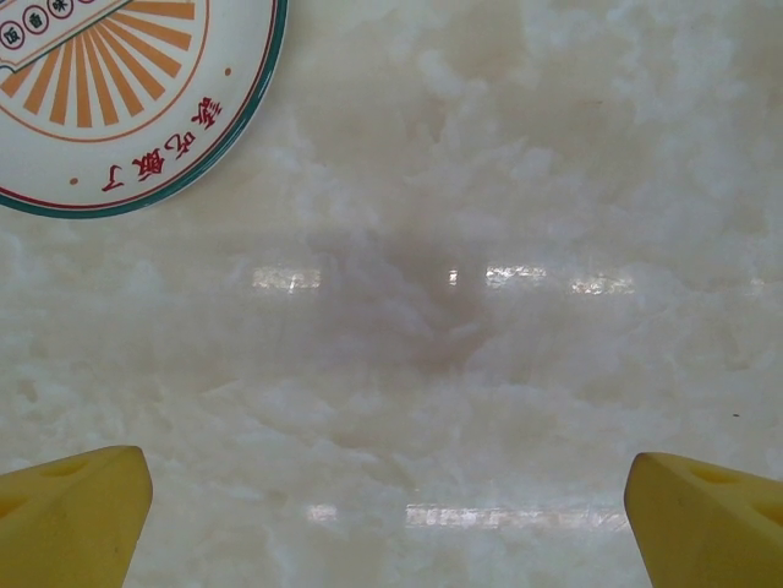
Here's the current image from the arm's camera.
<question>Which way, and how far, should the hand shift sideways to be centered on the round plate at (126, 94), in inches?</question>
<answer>left: 4.9 in</answer>
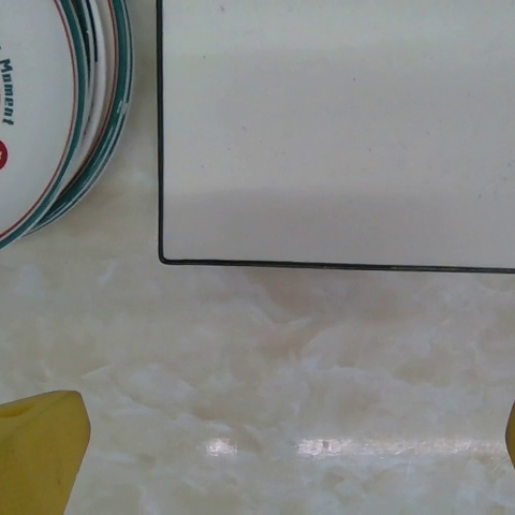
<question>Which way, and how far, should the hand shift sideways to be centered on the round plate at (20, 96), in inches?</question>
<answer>left: 5.2 in</answer>
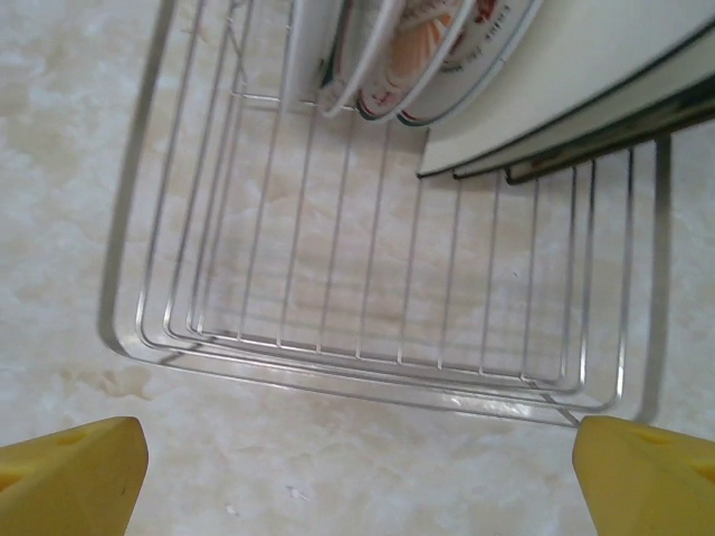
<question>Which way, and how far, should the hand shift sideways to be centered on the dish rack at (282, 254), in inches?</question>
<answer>left: 2.4 in</answer>
